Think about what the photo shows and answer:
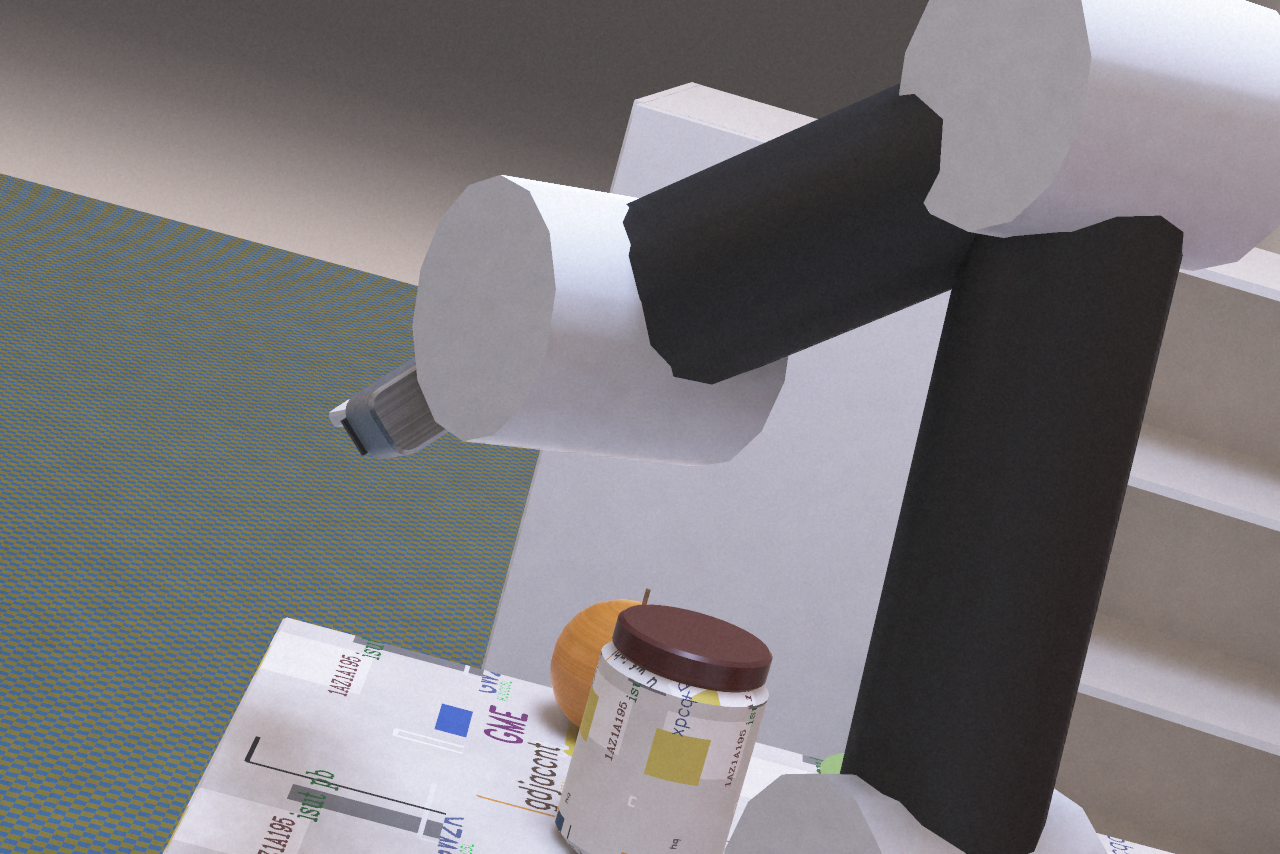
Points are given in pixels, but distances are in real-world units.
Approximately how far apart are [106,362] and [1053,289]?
3812 millimetres

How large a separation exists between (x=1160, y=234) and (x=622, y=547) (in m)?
1.46

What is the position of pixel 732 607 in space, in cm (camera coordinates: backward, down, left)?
(-240.6, 14.3, -7.3)

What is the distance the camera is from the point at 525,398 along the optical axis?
3.362 feet

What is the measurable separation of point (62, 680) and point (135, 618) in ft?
0.88

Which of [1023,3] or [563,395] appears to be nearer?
[1023,3]

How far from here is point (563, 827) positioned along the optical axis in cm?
142.6

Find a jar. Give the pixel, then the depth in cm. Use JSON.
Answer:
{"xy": [665, 735], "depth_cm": 139.1}

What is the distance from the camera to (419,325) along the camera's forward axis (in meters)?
1.09

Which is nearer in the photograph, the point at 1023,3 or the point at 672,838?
the point at 1023,3

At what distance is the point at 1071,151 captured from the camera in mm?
938

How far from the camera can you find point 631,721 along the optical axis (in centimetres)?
139.6

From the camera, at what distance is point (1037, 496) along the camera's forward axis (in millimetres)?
982

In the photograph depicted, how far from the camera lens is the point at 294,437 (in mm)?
4530

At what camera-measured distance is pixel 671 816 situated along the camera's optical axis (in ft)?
4.59

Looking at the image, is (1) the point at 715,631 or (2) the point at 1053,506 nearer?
(2) the point at 1053,506

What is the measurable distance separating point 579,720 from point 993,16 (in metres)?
0.68

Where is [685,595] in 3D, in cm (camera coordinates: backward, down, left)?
(-241.2, 13.4, -3.6)
